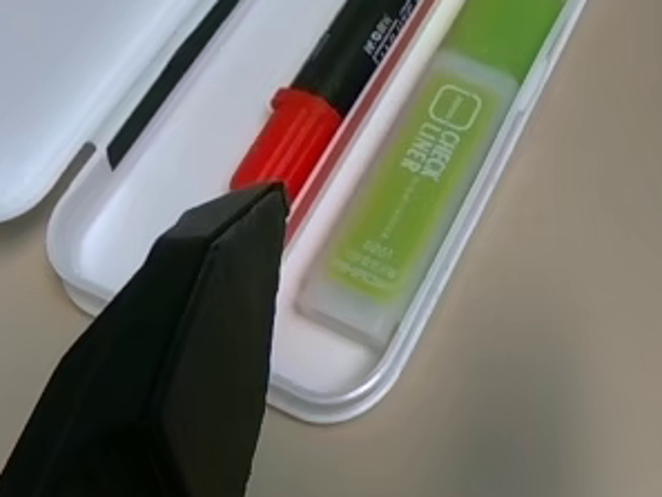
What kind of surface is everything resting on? Everything is resting on a plain, smooth beige surface that looks like a tabletop.
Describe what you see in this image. An open white case holds a black and red marker and a green highlighter with a clear cap, with a reddish strip running between them. A dark, angular gripper finger reaches in from the lower left, with its tip near the red end of the marker. The case rests on a plain beige surface.
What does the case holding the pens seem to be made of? It seems to be made of smooth, hard plastic.
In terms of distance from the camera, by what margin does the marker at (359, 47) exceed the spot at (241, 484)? Just about 129 millimeters.
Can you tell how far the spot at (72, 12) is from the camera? About 215 millimeters.
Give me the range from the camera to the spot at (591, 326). Somewhere near 214 millimeters.
